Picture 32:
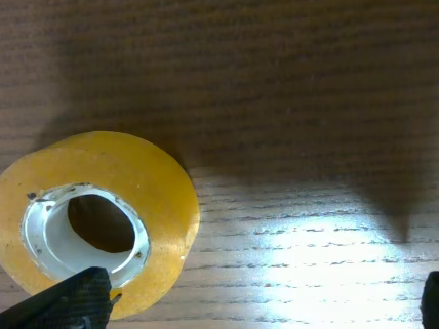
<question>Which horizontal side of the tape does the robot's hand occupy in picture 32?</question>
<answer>right</answer>
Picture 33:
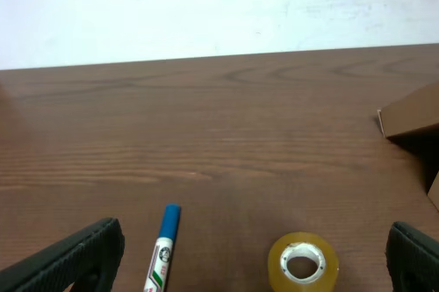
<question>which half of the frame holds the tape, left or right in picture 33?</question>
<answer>right</answer>
